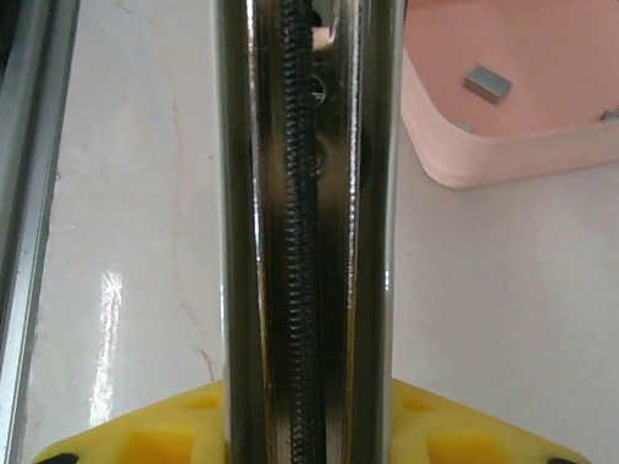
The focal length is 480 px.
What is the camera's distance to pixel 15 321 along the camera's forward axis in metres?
0.18

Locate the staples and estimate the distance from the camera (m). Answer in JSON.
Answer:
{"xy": [486, 84], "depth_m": 0.231}

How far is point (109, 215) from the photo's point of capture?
20.3 centimetres

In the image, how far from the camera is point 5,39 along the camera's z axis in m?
0.25

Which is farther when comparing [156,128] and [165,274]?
[156,128]

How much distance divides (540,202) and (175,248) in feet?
0.52

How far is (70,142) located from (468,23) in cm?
21.3

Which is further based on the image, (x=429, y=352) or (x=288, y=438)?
(x=429, y=352)

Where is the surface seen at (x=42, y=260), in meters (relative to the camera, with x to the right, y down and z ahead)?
(-0.110, 0.012, 0.194)

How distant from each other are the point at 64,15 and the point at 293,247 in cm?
28.0

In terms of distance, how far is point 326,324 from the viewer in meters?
0.06

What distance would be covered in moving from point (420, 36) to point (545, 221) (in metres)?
0.12

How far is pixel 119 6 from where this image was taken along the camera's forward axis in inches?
10.43

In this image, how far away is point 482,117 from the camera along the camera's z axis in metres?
0.23

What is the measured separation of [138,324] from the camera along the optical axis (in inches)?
7.14

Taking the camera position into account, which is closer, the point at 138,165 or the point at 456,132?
the point at 456,132

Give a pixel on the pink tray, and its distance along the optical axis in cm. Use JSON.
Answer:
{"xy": [525, 161], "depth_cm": 19.3}

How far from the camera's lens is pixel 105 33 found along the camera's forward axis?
0.836 ft

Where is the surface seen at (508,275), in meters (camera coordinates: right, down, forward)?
(0.080, 0.017, 0.193)
